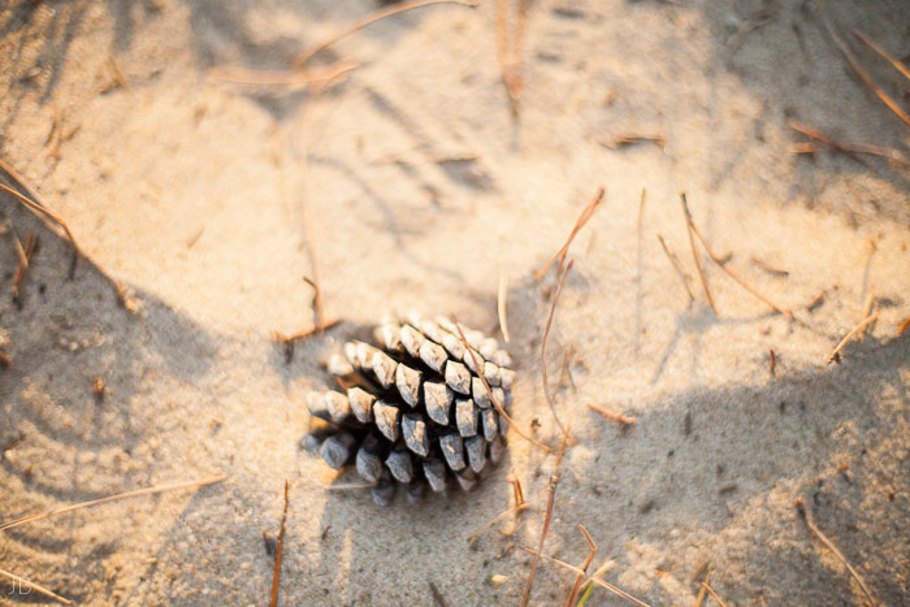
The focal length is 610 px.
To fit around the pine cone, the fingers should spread 0.046 meters.
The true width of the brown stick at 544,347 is 0.001 meters.
